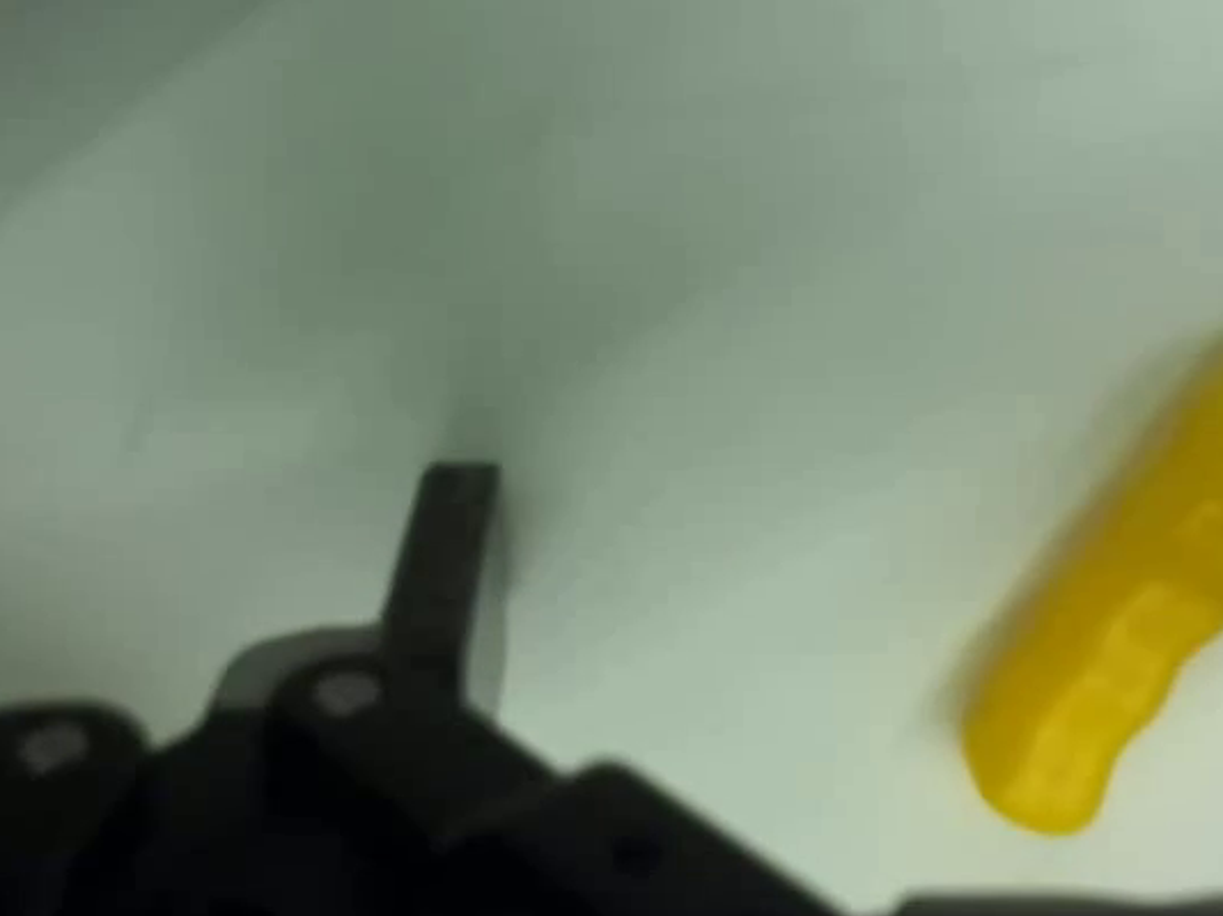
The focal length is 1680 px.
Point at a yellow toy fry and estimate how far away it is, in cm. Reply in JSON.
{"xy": [1173, 588], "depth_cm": 16.3}
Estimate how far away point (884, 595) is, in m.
0.17
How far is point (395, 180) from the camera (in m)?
0.15
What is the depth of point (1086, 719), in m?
0.17
